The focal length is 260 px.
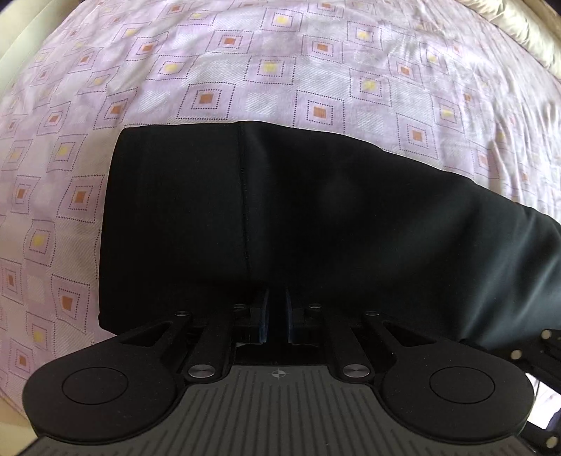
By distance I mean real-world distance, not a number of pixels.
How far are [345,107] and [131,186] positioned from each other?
145mm

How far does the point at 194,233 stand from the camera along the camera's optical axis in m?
0.12

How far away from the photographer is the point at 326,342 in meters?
0.07

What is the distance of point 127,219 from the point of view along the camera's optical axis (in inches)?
4.91

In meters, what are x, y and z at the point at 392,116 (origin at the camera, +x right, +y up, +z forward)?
(0.080, 0.083, 0.160)

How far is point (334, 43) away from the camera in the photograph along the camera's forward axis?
168 mm

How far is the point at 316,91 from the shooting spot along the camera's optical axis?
0.530 ft

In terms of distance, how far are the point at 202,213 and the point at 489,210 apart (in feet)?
0.59

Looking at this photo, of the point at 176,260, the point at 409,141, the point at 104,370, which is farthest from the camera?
the point at 409,141

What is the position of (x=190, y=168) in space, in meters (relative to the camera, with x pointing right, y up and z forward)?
(-0.047, 0.034, 0.127)

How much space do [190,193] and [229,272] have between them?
0.04 m

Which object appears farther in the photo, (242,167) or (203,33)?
(203,33)

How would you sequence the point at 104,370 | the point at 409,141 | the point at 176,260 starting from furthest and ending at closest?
1. the point at 409,141
2. the point at 176,260
3. the point at 104,370

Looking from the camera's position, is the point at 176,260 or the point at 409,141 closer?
the point at 176,260

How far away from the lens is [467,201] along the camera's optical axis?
130 mm

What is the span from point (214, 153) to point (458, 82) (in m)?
0.24

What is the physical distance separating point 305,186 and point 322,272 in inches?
1.71

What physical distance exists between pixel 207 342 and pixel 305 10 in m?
0.26

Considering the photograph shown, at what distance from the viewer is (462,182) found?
13.2cm

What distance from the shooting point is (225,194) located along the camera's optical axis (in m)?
0.12

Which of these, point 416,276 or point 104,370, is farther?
point 416,276

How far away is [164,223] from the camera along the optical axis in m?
0.12

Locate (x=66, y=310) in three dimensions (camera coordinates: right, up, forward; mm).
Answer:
(-155, -56, 135)
